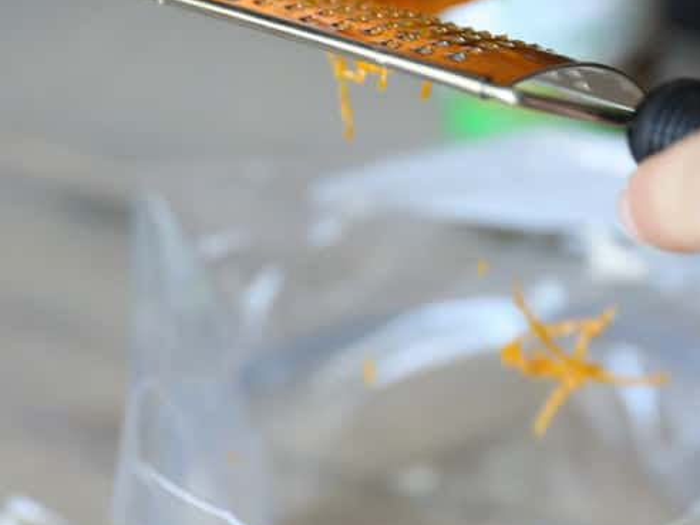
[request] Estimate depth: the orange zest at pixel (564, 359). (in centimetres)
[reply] ~51.7 cm
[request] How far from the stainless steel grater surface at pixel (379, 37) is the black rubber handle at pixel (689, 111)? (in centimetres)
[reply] ~5.7 cm
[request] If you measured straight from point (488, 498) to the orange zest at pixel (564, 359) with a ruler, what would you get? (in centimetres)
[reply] ~6.2 cm
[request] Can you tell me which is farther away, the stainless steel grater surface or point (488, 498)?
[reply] point (488, 498)
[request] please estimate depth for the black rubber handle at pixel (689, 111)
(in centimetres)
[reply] ~41.2 cm
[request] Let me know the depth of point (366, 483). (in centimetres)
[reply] ~57.2 cm
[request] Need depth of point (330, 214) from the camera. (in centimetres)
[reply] ~63.9 cm
